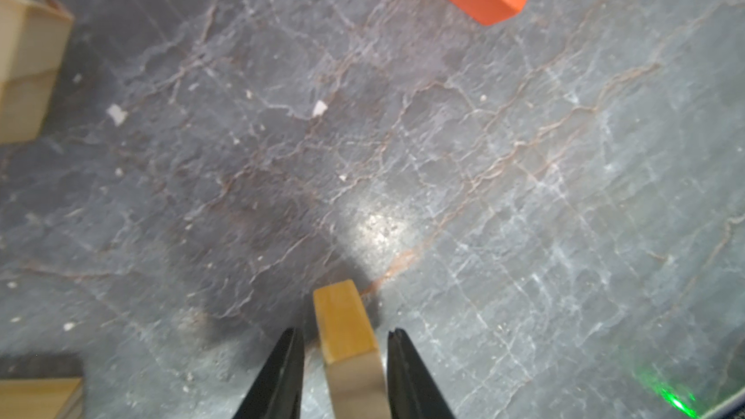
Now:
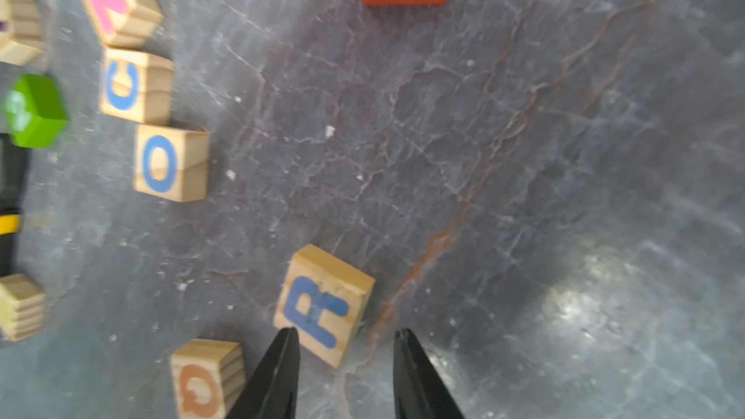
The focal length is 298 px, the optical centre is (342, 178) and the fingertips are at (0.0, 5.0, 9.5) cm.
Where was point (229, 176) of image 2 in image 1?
[112, 116]
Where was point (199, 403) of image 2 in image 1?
out of view
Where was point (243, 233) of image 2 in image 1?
[125, 215]
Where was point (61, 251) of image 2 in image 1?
out of view
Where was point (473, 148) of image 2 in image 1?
[459, 179]
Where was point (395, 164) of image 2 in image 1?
[386, 173]
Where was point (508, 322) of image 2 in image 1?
[436, 329]
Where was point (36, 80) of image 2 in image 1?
out of view
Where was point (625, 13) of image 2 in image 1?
[581, 111]
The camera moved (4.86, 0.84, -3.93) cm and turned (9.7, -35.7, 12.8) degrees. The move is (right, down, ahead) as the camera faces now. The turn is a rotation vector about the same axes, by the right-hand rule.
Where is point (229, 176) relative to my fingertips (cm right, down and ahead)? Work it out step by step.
Match in image 1: (112, 116)
Lens distortion: small
Without the rotation = (112, 116) rotated by (-9.7, 35.7, -12.8) degrees = (331, 198)
Disparity in x = 331 - 229 = 102 px
Pixels from centre = 331 - 342 = -11 px
Depth = (focal length * move right - pixels from centre * move ahead) / disparity = (298 * 4.86 - (-11) * (-3.93)) / 102 = (1448.28 - 43.23) / 102 = 1405.05 / 102 = 13.8 cm
Right of the camera = (x - centre x) * depth / focal length = (229 - 342) * 13.8 / 298 = -5.2 cm
Down from the camera = (y - centre y) * depth / focal length = (176 - 178) * 13.8 / 298 = -0.1 cm
Offset = (right, down, depth) - fingertips = (-5.2, -0.1, 13.8) - (0.0, 5.0, 9.5) = (-5.2, -5.1, 4.3) cm
Is that point where the fingertips would close? no
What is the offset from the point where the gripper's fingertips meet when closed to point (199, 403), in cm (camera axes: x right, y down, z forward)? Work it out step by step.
Match in image 1: out of view, so can't triangulate
Estimated depth: about 13.3 cm
Right of the camera: about -6.4 cm
Down from the camera: about 9.4 cm
Offset = (right, down, depth) - fingertips = (-6.4, 9.4, 13.3) - (0.0, 5.0, 9.5) = (-6.4, 4.4, 3.8) cm
Is that point where the fingertips would close? no
